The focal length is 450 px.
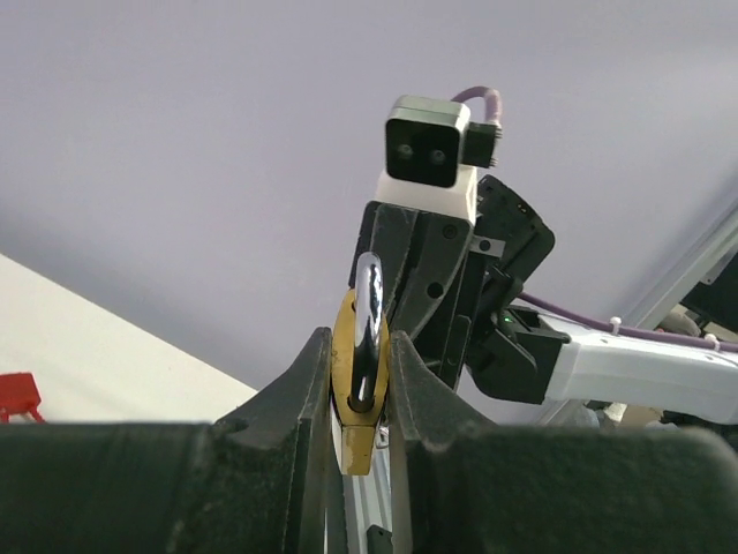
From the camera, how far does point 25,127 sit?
0.538m

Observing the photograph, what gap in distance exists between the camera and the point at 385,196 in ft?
0.803

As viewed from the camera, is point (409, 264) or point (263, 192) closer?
point (409, 264)

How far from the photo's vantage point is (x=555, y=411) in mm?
768

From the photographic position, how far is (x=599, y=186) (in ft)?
2.130

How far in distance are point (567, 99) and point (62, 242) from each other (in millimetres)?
699

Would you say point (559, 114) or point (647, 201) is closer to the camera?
point (559, 114)

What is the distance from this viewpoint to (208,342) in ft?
2.166

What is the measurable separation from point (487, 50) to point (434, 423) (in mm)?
601

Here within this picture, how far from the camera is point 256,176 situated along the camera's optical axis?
1.949ft

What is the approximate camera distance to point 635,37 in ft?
1.903

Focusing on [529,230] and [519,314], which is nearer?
[529,230]

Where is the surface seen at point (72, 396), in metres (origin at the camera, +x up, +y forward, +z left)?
(-0.108, 0.426, 0.287)

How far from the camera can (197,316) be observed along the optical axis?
646mm

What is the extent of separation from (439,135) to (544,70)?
0.454 m

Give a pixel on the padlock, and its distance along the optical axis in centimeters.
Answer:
(360, 387), 11.2 centimeters

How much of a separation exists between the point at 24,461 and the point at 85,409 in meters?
0.473

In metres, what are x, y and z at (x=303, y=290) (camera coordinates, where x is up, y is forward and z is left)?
(-0.010, 0.657, 0.098)
